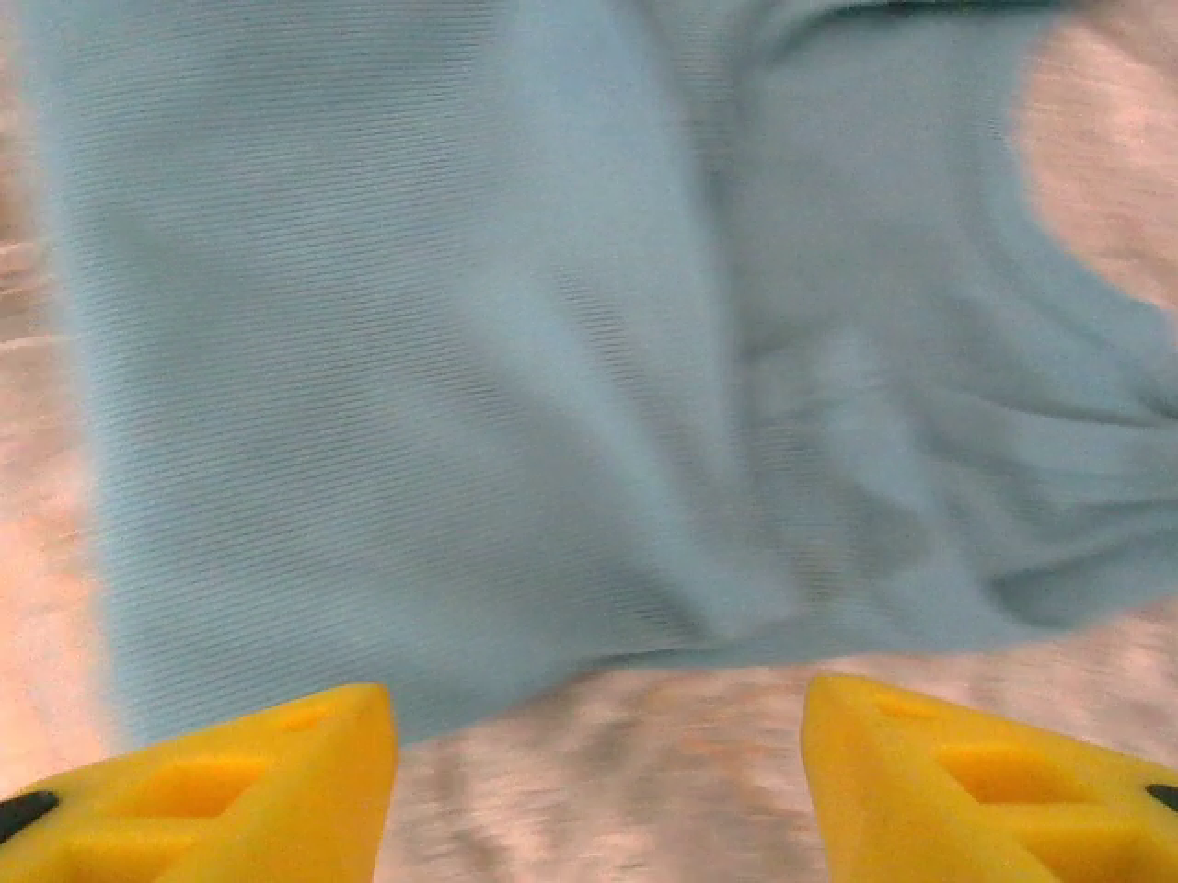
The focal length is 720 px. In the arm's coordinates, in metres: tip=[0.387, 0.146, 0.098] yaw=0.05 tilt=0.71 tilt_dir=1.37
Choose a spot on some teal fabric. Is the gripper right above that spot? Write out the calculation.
Teal fabric: at (538, 341)
Where the gripper would land: (530, 673)
Error right in the picture ≈ 0.002 m
Error up in the picture ≈ 0.081 m
Picture right, in the arm's axes = (cos(yaw), sin(yaw)) = (cos(0.05), sin(0.05)) = (0.999, 0.050)
Picture up, in the arm's axes = (-sin(yaw), cos(yaw)) = (-0.050, 0.999)
Move = error right × picture right + error up × picture up = 0.002 × (0.999, 0.050) + 0.081 × (-0.050, 0.999) = (-0.002, 0.081) m
Target = tip + move = (0.387, 0.146) + (-0.002, 0.081) = (0.385, 0.227) m
Length of the move = √((-0.002)² + 0.081²) = 0.081 m
Lined up (within 0.02 m)? 0.081 ≥ 0.02, so no
